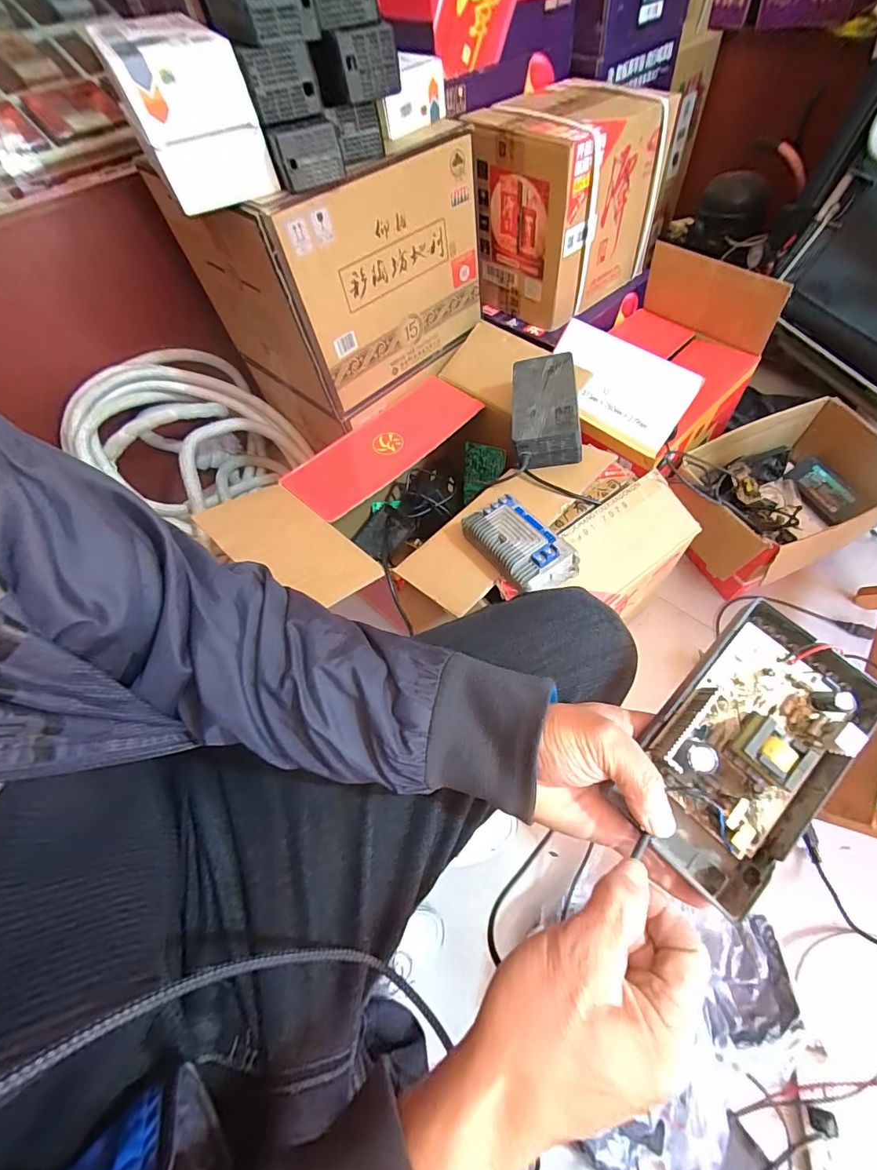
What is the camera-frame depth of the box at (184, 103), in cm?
51.8
